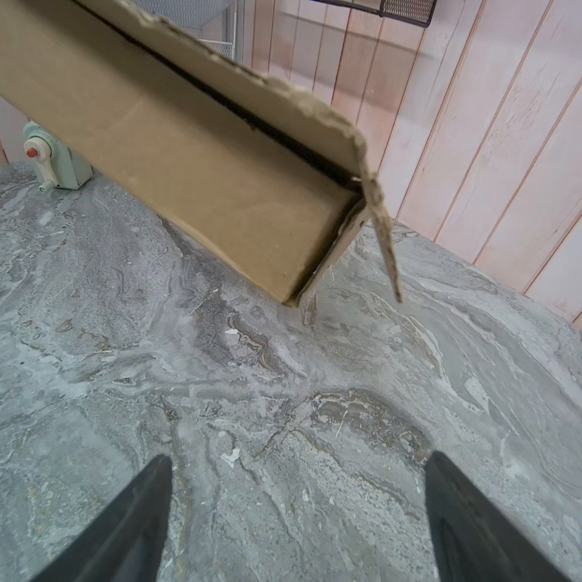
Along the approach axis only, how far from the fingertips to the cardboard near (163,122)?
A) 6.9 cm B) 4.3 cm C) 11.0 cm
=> A)
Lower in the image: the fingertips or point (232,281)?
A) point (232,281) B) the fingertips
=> B)
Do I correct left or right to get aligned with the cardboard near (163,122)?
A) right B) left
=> B)
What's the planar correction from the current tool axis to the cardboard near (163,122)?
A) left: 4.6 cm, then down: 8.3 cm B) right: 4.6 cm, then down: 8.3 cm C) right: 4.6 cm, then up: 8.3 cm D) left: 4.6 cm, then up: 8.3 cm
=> D)
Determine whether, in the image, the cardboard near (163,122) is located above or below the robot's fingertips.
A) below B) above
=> B)
